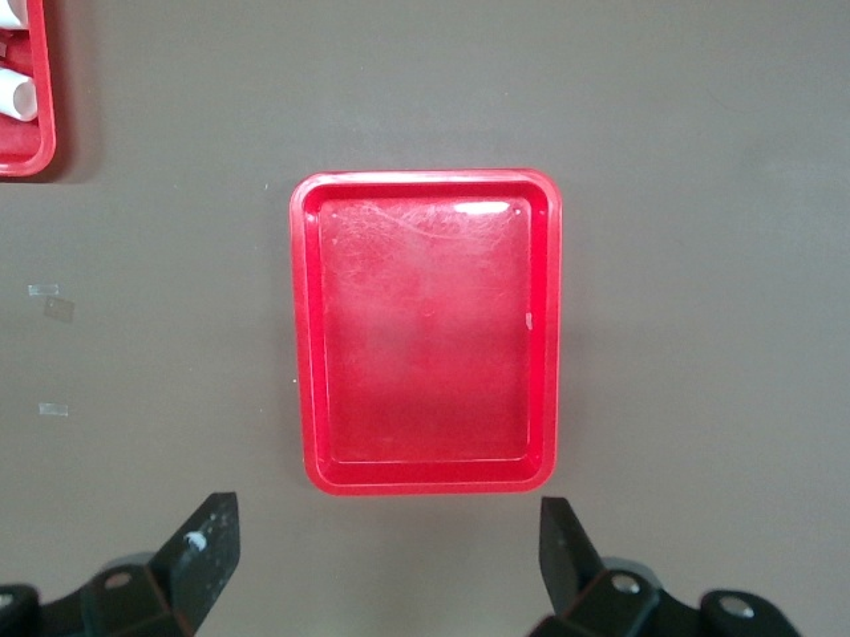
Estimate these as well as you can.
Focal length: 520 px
Does the tray at column 426, row 272 measure less than 0.54 m from side to side? True or false?
Answer:
True
What's the range from the camera to the tray at column 426, row 272? No need to be exact.
Answer:
~0.54 m
